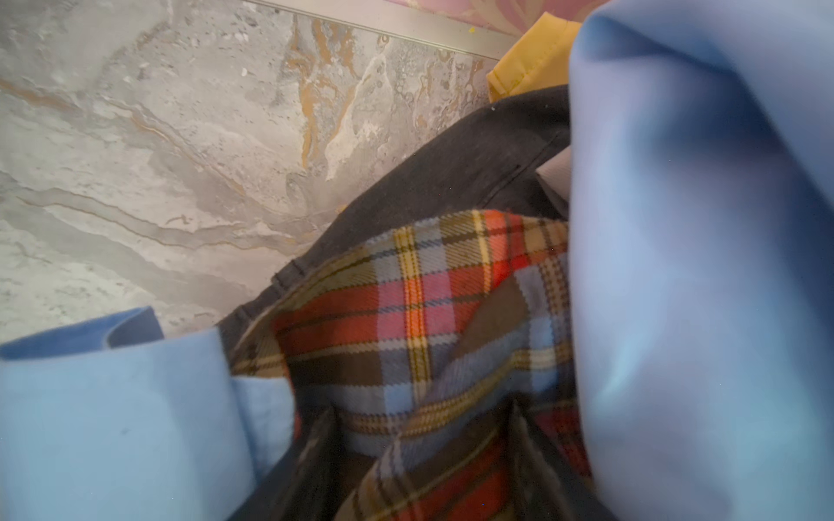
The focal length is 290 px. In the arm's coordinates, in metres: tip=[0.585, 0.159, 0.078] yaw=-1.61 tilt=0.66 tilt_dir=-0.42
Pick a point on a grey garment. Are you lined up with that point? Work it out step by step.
Grey garment: pixel (473, 169)
Going straight down, the gripper lands at: (384, 376)
Error right in the image ≈ 0.032 m
Error up in the image ≈ 0.089 m
Image right, in the arm's axes = (cos(yaw), sin(yaw)) = (cos(-1.61), sin(-1.61)) = (-0.039, -0.999)
Image up, in the arm's axes = (-sin(yaw), cos(yaw)) = (0.999, -0.039)
Move = error right × image right + error up × image up = 0.032 × (-0.039, -0.999) + 0.089 × (0.999, -0.039) = (0.088, -0.035) m
New position = tip + move = (0.585, 0.159) + (0.088, -0.035) = (0.673, 0.124) m
Length of the move = √(0.088² + (-0.035)²) = 0.095 m
Lined up (within 0.02 m)? 0.095 ≥ 0.02, so no
